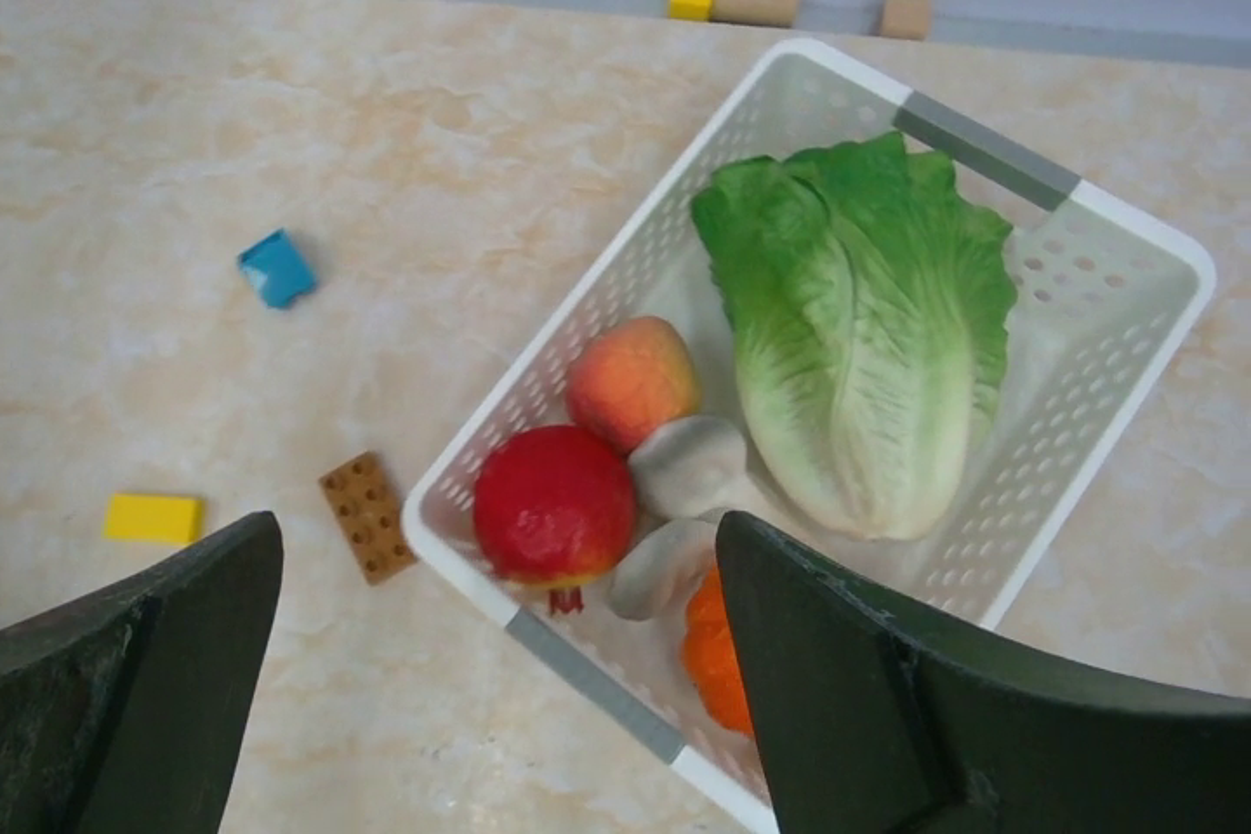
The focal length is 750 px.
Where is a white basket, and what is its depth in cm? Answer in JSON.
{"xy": [1114, 273], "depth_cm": 32.3}
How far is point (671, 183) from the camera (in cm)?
33.6
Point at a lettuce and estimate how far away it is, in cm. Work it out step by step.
Pixel: (862, 282)
Opposite edges: (832, 146), (931, 526)
Size in the image = sqrt((931 - 832)**2 + (526 - 146)**2) = 393 px
Physical size ~ 16.3 cm
Distance = focal length * physical size / size in the image = 750 * 16.3 / 393 = 31.1 cm
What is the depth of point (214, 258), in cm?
44.7
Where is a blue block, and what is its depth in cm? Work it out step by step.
Pixel: (275, 268)
Opposite edges: (258, 244), (294, 298)
Size in the image = sqrt((294 - 258)**2 + (298 - 244)**2) = 65 px
Physical size ~ 3.4 cm
Distance = focal length * physical size / size in the image = 750 * 3.4 / 65 = 39.2 cm
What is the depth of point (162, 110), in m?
0.479
